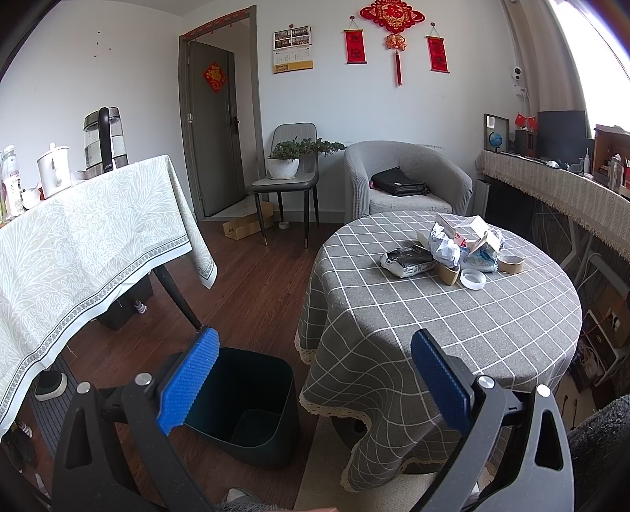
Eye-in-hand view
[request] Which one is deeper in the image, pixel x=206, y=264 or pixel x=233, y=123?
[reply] Probably pixel x=233, y=123.
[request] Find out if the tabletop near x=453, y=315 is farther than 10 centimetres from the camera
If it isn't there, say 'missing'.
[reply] Yes
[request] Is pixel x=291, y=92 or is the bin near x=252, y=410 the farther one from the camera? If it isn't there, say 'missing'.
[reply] Pixel x=291, y=92 is deeper.
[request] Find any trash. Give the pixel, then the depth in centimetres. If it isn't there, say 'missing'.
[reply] x=453, y=252, 27.9 centimetres
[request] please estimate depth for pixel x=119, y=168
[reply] About 39.7 centimetres.
